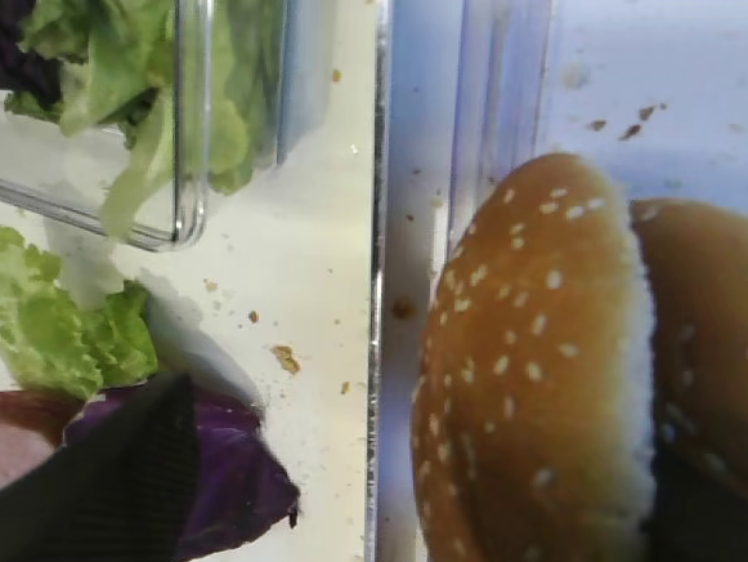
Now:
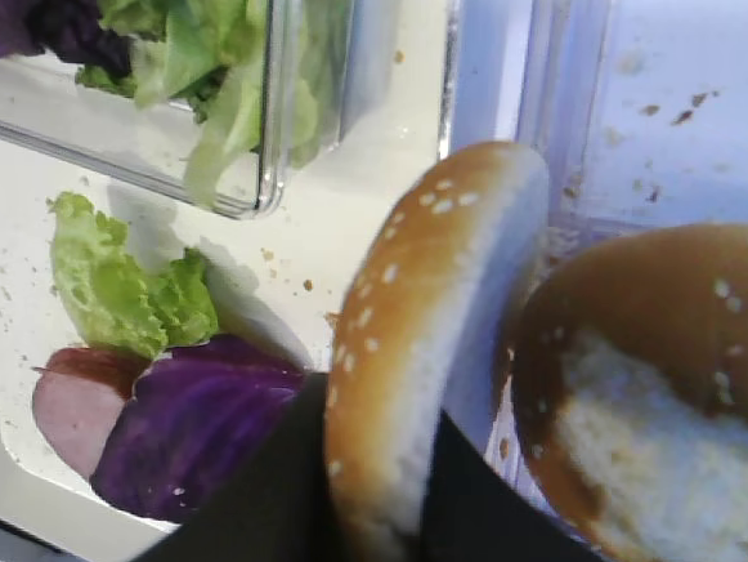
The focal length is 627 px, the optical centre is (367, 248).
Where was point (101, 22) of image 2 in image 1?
[20, 45]
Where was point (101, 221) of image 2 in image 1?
[32, 254]
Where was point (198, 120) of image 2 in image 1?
[129, 146]
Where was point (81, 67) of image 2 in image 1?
[10, 93]
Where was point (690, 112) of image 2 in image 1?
[638, 127]
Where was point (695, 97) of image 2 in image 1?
[643, 111]
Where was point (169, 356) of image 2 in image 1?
[102, 398]
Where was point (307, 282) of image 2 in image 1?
[252, 314]
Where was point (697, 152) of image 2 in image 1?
[647, 169]
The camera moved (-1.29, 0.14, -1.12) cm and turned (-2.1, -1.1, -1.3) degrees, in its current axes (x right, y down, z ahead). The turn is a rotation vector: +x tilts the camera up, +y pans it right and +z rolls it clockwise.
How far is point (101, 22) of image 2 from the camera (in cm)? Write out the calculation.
In image 1: (20, 45)
Lens distortion: small
Corrected for the turn = (20, 45) rotated by (2.1, 1.1, 1.3) degrees = (36, 14)
Shift in x = 36 - 101 = -65 px
Pixels from centre = 36 - 367 = -331 px
Depth = (focal length * move right - pixels from centre * move ahead) / shift = (627 * (-1.29) - (-331) * (-1.12)) / (-65) = (-808.83 - 370.72) / (-65) = -1179.55 / (-65) = 18.1 cm
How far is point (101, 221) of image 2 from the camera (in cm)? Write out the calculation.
In image 1: (32, 254)
Lens distortion: small
Corrected for the turn = (32, 254) rotated by (2.1, 1.1, 1.3) degrees = (47, 224)
Shift in x = 47 - 101 = -54 px
Pixels from centre = 47 - 367 = -320 px
Depth = (focal length * move right - pixels from centre * move ahead) / shift = (627 * (-1.29) - (-320) * (-1.12)) / (-54) = (-808.83 - 358.4) / (-54) = -1167.23 / (-54) = 21.6 cm
